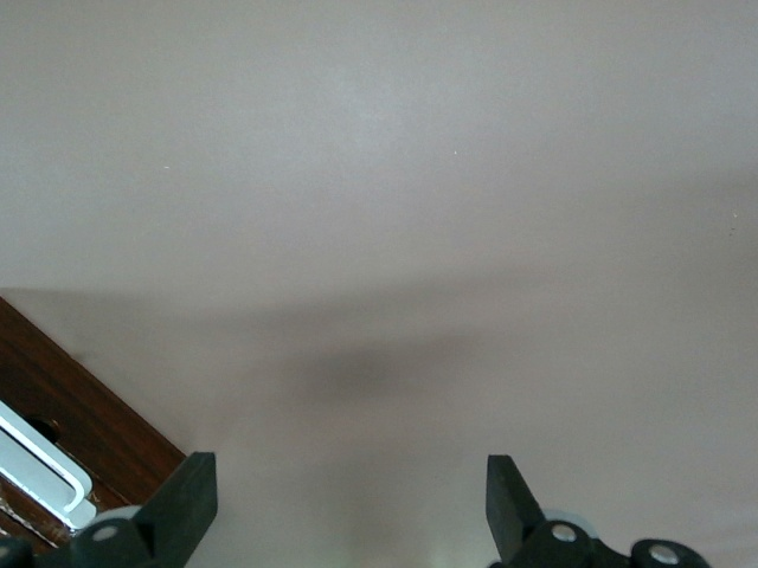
distance camera to the handle seen at <42, 473>: 41.8 cm
left-right and up-down from the tool axis to the handle seen at <42, 473>: Left: 29.8 cm / down: 15.6 cm
